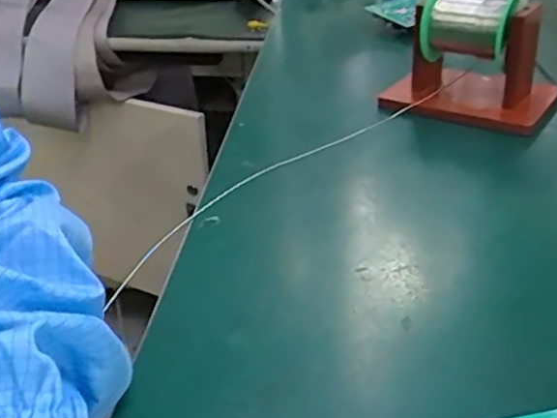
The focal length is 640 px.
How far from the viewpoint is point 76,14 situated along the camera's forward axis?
1124mm

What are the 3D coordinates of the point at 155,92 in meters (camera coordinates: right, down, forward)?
(-0.227, -0.214, 1.167)

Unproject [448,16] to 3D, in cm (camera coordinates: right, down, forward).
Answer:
(15.2, -17.2, 56.1)

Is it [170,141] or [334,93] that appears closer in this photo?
[170,141]

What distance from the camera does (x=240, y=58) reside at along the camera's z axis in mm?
1129

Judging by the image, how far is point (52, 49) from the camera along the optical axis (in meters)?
1.141

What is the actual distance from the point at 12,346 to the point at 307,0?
1.176 m

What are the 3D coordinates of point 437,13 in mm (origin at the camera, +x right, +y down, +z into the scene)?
(143, -177, 565)

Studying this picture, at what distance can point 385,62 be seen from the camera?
1089mm

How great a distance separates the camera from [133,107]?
3.424ft

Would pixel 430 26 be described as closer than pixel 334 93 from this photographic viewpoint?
Yes

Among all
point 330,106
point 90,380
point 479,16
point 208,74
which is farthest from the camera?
point 330,106

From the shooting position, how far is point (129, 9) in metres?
1.161

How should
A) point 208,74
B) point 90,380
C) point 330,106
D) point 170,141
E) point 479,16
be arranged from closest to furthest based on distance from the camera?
point 90,380 < point 479,16 < point 170,141 < point 208,74 < point 330,106

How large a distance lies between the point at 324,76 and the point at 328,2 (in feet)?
0.476

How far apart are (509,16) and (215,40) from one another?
0.563m

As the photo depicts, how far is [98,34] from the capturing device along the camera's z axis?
39.51 inches

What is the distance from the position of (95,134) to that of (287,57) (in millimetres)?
476

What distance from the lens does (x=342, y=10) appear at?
117.7cm

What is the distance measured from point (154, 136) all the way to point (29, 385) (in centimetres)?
85.5

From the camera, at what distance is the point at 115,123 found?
1079 mm

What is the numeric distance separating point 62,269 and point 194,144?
0.732m

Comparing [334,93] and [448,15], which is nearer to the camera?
[448,15]
